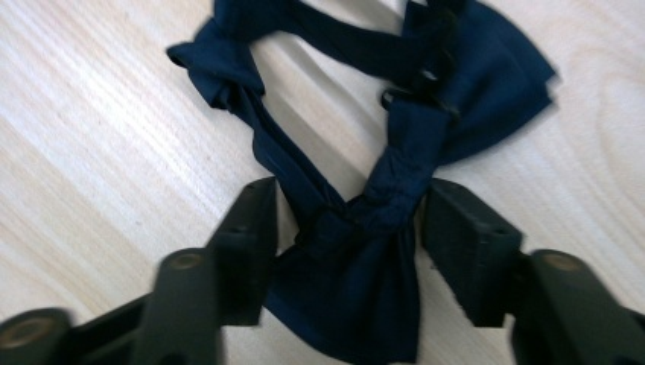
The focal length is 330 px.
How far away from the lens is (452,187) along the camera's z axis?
0.09 m

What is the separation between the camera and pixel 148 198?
116mm

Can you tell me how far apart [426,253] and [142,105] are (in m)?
0.10

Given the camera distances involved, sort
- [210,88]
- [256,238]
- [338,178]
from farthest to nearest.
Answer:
[338,178]
[210,88]
[256,238]

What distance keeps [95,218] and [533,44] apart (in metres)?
0.15

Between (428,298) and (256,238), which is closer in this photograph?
(256,238)

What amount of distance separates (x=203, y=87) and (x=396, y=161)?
0.06m

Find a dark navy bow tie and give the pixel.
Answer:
(358, 251)

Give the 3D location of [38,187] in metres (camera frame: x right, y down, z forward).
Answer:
(-0.101, 0.002, 0.117)

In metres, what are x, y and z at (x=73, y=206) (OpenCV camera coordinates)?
(-0.089, 0.009, 0.117)

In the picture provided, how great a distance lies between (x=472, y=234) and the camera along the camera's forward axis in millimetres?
70

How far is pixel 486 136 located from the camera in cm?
9.0

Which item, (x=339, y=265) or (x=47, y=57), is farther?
(x=47, y=57)

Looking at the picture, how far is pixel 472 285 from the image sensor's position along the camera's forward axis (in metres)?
0.07

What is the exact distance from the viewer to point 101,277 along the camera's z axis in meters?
0.12

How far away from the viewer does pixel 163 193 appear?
0.12 meters

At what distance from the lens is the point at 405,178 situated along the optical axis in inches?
3.47

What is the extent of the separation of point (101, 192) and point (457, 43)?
0.12 meters
